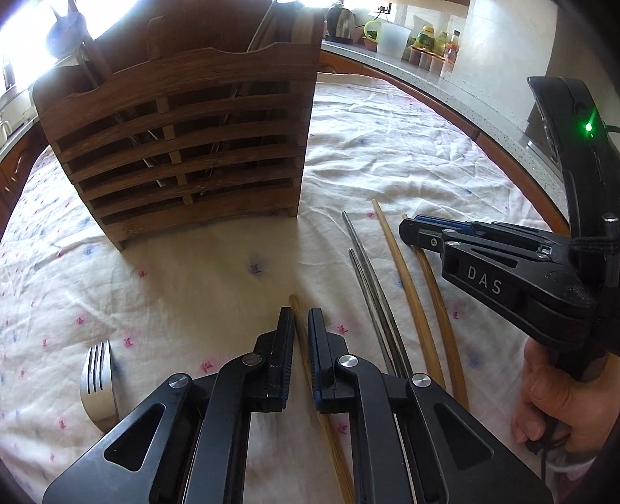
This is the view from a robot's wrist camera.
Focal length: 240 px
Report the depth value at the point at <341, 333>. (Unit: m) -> 0.12 meters
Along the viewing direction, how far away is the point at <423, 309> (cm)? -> 13 centimeters
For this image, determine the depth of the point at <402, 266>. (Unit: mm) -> 150 millimeters
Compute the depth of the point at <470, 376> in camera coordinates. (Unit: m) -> 0.11 meters
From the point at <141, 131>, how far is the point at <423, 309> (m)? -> 0.19 meters
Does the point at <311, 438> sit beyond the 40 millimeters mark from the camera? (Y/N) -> Y
